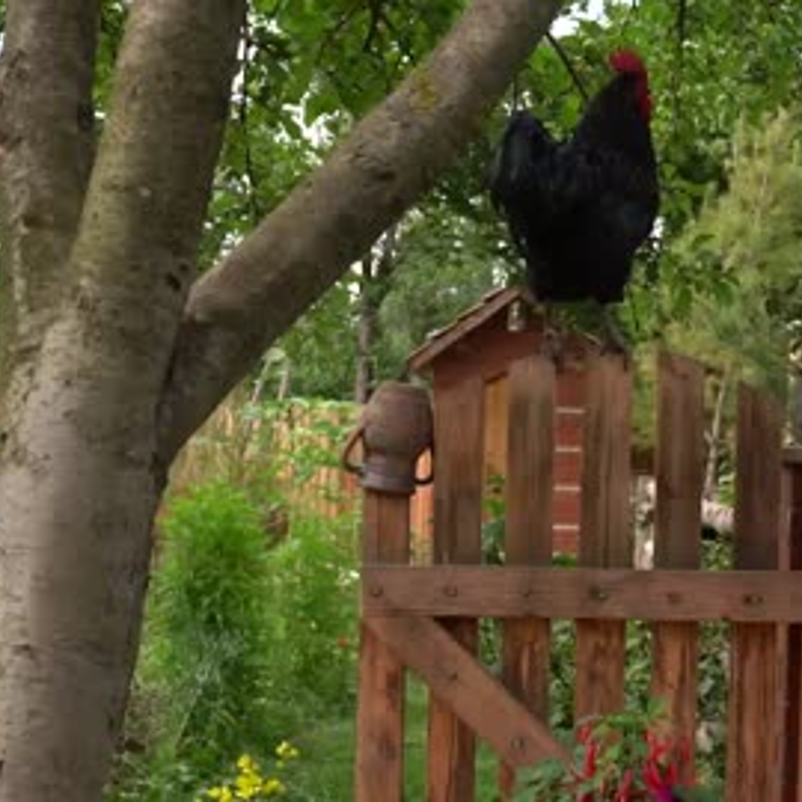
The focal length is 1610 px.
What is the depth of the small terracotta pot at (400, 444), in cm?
300.2
